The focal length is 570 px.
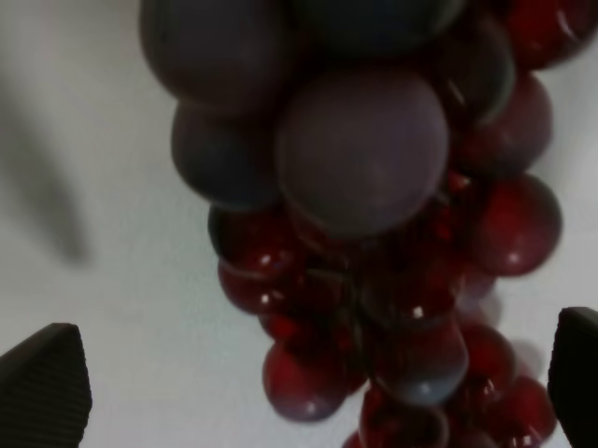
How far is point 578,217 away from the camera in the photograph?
132 mm

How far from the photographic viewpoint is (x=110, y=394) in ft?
0.529

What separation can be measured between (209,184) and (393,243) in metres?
0.035

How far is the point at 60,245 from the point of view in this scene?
5.22 inches

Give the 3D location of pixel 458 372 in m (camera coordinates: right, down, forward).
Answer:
(0.028, 0.027, 0.104)

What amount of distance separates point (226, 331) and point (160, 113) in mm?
61

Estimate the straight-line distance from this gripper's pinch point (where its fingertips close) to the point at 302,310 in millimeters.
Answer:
10

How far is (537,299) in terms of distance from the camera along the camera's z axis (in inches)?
5.71

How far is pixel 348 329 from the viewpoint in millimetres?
117

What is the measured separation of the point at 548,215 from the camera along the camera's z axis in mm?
92

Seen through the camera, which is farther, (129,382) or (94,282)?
(129,382)

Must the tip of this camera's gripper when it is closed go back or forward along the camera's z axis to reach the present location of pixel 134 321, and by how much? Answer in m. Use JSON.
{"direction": "forward", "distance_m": 0.026}

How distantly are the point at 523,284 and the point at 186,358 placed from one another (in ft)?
0.293

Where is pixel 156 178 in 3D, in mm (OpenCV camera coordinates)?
(-31, -10, 123)

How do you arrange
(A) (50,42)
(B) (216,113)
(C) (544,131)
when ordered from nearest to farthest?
(B) (216,113), (C) (544,131), (A) (50,42)

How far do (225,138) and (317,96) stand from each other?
0.016m

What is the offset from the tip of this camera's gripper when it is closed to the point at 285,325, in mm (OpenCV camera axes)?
(-7, -6, 3)

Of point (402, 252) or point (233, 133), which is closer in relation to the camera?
point (233, 133)

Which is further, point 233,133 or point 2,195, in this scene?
point 2,195

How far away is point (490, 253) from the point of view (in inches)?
3.67

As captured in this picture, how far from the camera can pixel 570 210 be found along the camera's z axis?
13.1cm

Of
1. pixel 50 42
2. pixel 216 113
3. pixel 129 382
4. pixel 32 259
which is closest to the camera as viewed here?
pixel 216 113

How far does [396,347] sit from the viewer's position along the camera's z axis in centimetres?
10.4

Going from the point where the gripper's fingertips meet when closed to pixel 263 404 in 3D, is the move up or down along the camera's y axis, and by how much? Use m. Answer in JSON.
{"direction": "down", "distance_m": 0.024}

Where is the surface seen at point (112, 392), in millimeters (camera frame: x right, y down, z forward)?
(-53, 47, 161)

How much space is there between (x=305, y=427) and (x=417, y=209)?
0.130 metres

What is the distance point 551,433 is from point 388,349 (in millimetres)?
73
